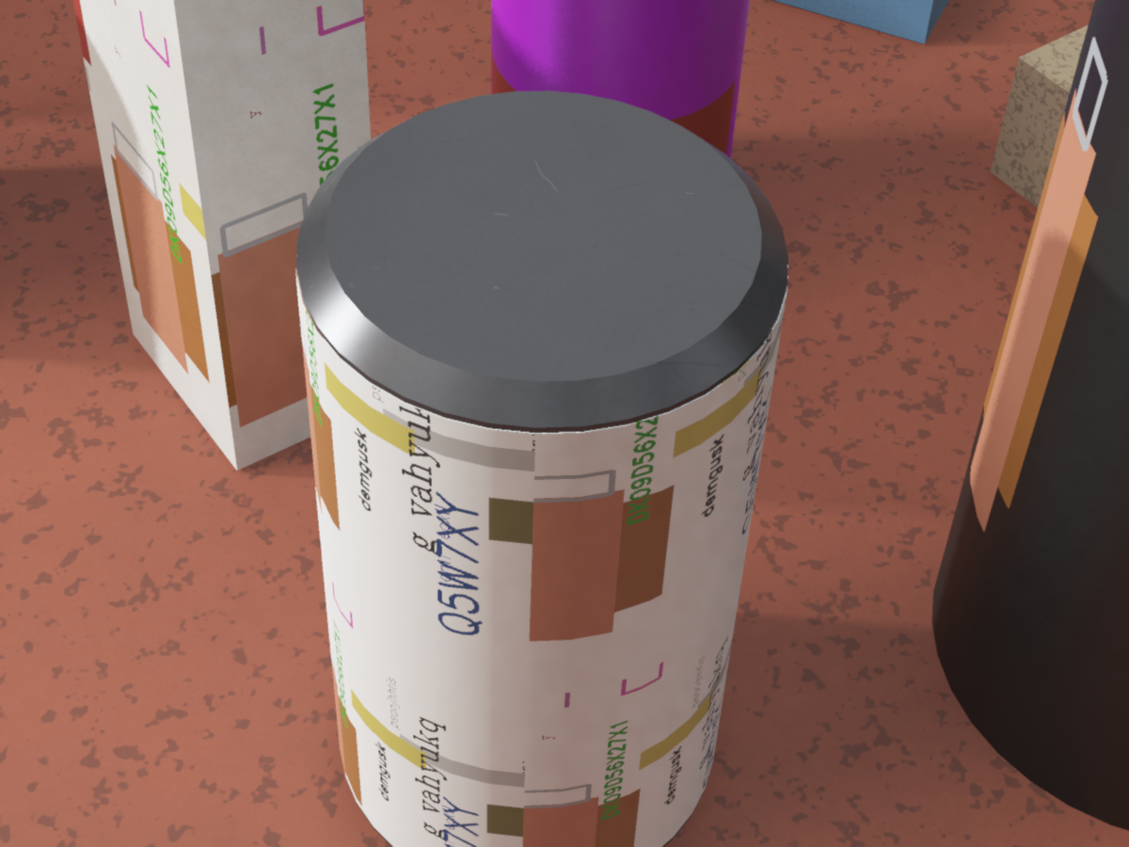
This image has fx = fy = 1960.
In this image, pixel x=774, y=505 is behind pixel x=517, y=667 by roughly 0.112 m.
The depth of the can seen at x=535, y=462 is 0.245 m.
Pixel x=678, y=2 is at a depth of 0.376 m.
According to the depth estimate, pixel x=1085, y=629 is 0.315 m from the camera.
